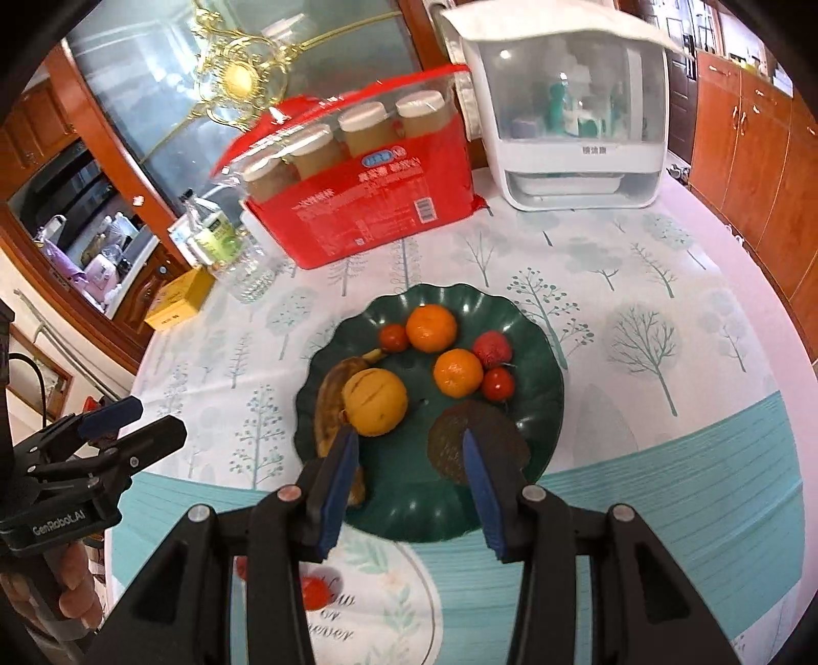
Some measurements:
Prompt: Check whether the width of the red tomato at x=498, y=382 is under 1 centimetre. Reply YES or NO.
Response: NO

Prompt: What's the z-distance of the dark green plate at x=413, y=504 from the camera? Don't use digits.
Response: twenty-two centimetres

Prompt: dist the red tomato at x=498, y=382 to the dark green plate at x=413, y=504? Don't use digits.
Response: twelve centimetres

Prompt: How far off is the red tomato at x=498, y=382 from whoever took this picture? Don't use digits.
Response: twenty-four centimetres

